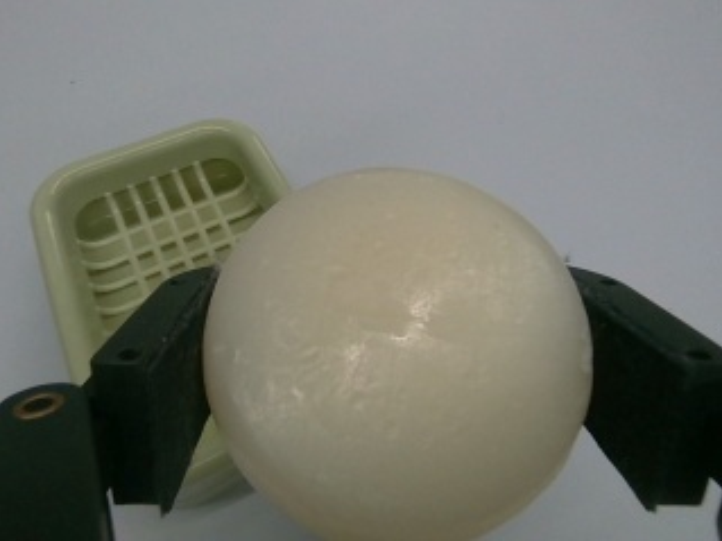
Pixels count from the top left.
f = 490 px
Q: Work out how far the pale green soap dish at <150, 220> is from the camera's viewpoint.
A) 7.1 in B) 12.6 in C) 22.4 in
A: A
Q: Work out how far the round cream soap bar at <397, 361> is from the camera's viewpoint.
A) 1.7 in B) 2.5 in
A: B
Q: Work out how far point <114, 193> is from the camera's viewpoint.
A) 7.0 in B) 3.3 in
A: A
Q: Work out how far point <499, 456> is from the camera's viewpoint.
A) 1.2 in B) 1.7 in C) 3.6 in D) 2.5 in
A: D
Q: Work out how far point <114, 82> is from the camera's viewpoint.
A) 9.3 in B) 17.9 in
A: A
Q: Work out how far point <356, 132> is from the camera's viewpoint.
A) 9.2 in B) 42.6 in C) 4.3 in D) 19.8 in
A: A
